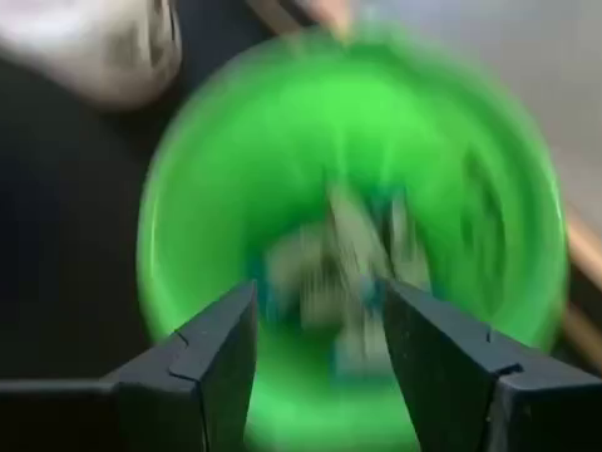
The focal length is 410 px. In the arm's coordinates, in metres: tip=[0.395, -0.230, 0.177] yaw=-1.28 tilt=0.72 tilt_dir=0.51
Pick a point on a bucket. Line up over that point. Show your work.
Bucket: at (205, 188)
Where the gripper would land: (349, 333)
Gap right in the image ≈ -0.063 m
Gap up in the image ≈ 0.064 m
Image right, in the arm's axes = (cos(yaw), sin(yaw)) = (cos(-1.28), sin(-1.28)) = (0.287, -0.958)
Image up, in the arm's axes = (-sin(yaw), cos(yaw)) = (0.958, 0.287)
Move = gap right × image right + gap up × image up = -0.063 × (0.287, -0.958) + 0.064 × (0.958, 0.287) = (0.043, 0.079) m
New position = tip + move = (0.395, -0.230) + (0.043, 0.079) = (0.438, -0.151) m
Length of the move = √(0.043² + 0.079²) = 0.090 m
Lined up before moving (within 0.02 m)? 0.090 ≥ 0.02, so no
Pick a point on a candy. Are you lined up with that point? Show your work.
Candy: at (341, 270)
Where the gripper would land: (349, 333)
Gap right in the image ≈ -0.003 m
Gap up in the image ≈ 0.039 m
Image right, in the arm's axes = (cos(yaw), sin(yaw)) = (cos(-1.28), sin(-1.28)) = (0.287, -0.958)
Image up, in the arm's axes = (-sin(yaw), cos(yaw)) = (0.958, 0.287)
Move = gap right × image right + gap up × image up = -0.003 × (0.287, -0.958) + 0.039 × (0.958, 0.287) = (0.037, 0.014) m
New position = tip + move = (0.395, -0.230) + (0.037, 0.014) = (0.432, -0.216) m
Length of the move = √(0.037² + 0.014²) = 0.040 m
Lined up (within 0.02 m)? 0.040 ≥ 0.02, so no
